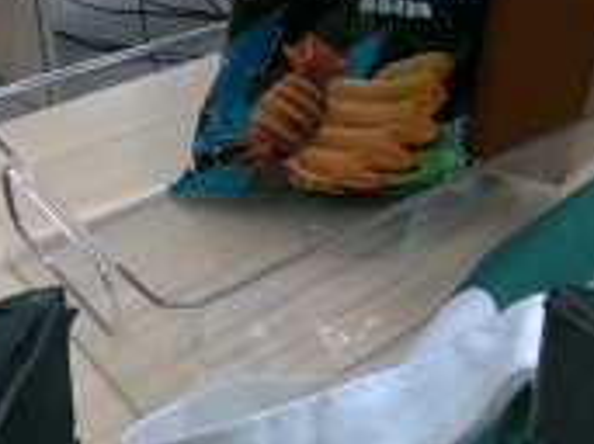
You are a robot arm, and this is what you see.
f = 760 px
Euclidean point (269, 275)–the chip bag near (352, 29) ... 13.5 centimeters.
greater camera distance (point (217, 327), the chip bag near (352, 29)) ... The chip bag near (352, 29).
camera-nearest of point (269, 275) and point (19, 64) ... Point (269, 275).
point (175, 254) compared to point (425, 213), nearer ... Point (425, 213).
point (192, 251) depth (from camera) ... 35.1 centimeters.
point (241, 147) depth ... 34.3 centimeters.
